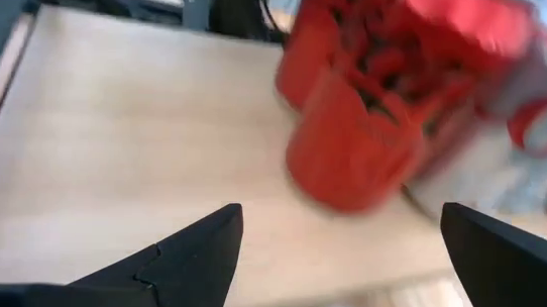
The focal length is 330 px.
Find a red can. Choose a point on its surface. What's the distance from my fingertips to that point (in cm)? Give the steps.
Where the fingertips would meet: pixel (347, 213), depth ≈ 10.9 cm
Red can: pixel (437, 34), depth ≈ 10.5 cm
Forward = object depth - fingertip depth = 10.5 - 10.9 = -0.4 cm
Right of the fingertips ≈ 2.9 cm
Down from the fingertips ≈ -5.9 cm
Straight-line distance = √(forward² + right² + down²) = √((-0.4)² + 2.9² + (-5.9)²) = 6.6 cm
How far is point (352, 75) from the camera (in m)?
0.128
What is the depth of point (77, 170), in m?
0.132
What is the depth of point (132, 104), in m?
0.166
